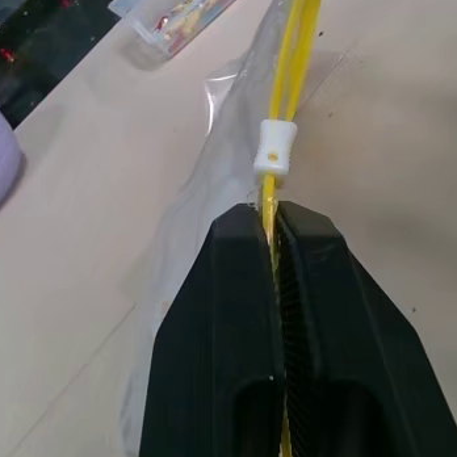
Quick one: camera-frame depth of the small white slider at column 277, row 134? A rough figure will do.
That's 10 centimeters.
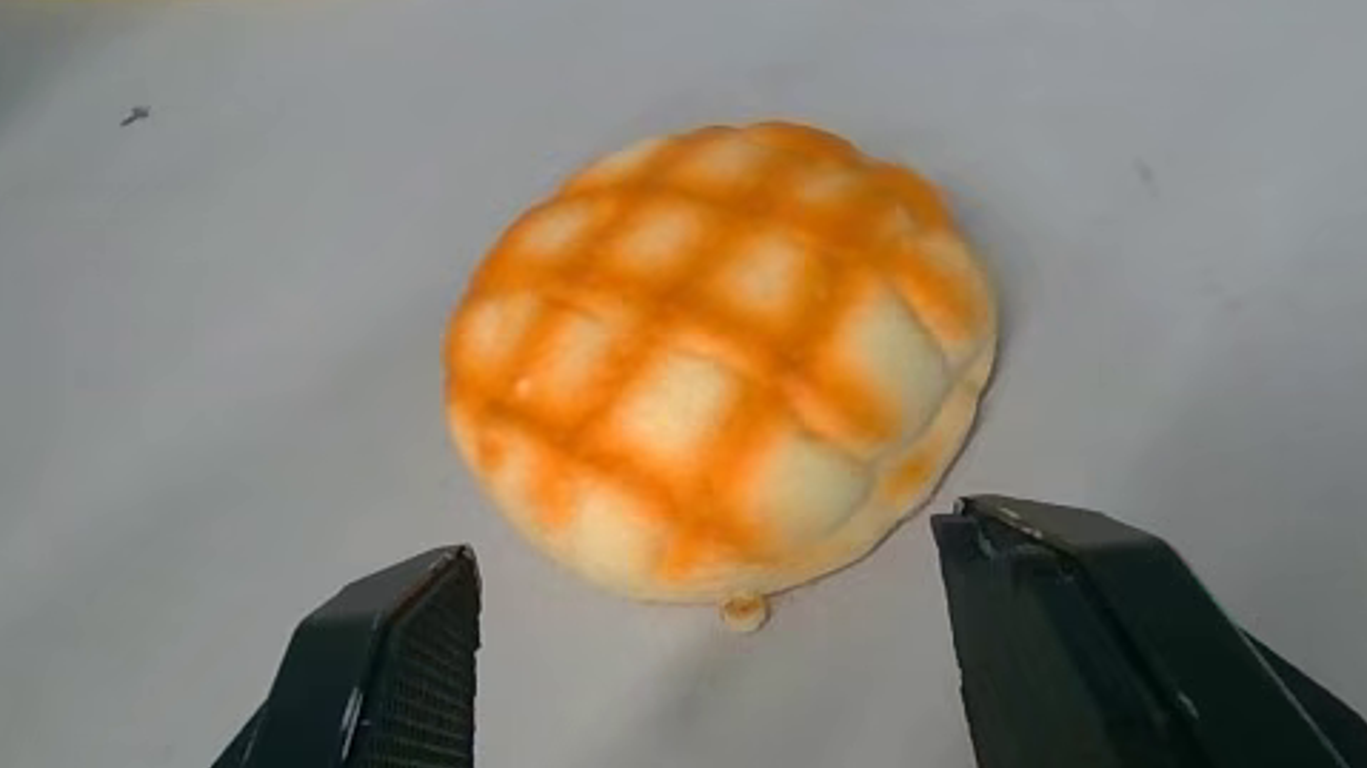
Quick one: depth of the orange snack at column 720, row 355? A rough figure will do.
That's 17 centimeters.
